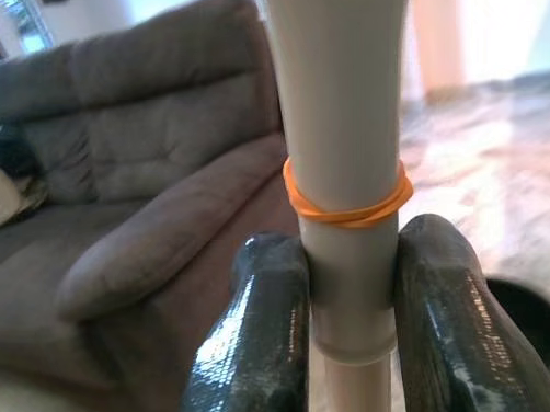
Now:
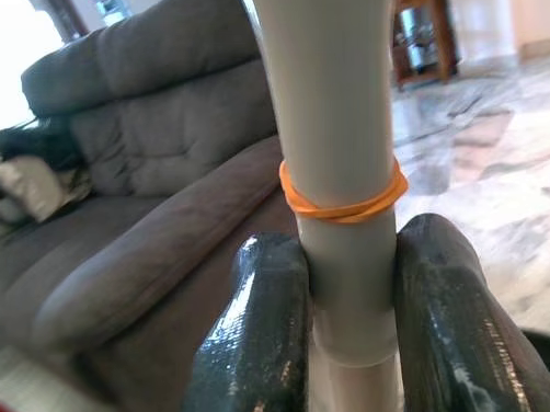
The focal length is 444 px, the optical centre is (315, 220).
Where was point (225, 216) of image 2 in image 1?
[229, 200]
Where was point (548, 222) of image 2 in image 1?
[468, 223]
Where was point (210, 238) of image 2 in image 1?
[219, 217]
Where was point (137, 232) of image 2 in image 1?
[150, 213]
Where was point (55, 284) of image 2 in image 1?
[45, 273]
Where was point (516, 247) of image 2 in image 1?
hidden
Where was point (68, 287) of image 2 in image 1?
[89, 260]
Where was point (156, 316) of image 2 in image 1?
[175, 283]
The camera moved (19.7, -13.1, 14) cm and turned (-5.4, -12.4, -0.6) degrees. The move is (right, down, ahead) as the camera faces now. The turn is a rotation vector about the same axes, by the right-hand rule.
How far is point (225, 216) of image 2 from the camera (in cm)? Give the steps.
In image 1: (229, 200)
Lens distortion: small
Without the rotation = (229, 200) rotated by (5.4, 12.4, 0.6) degrees = (326, 158)
Shift in x = 326 - 225 = 101 px
Pixels from centre = 326 - 315 = 11 px
Depth = (focal length · move right - pixels from centre · move ahead) / shift = (444 · 19.7 - 11 · 14) / 101 = (8746.8 - 154) / 101 = 8592.8 / 101 = 85.1 cm
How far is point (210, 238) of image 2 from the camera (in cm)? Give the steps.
In image 1: (219, 217)
Lens distortion: small
Without the rotation = (219, 217) rotated by (5.4, 12.4, 0.6) degrees = (317, 175)
Shift in x = 317 - 210 = 107 px
Pixels from centre = 317 - 315 = 2 px
Depth = (focal length · move right - pixels from centre · move ahead) / shift = (444 · 19.7 - 2 · 14) / 107 = (8746.8 - 28) / 107 = 8718.8 / 107 = 81.5 cm
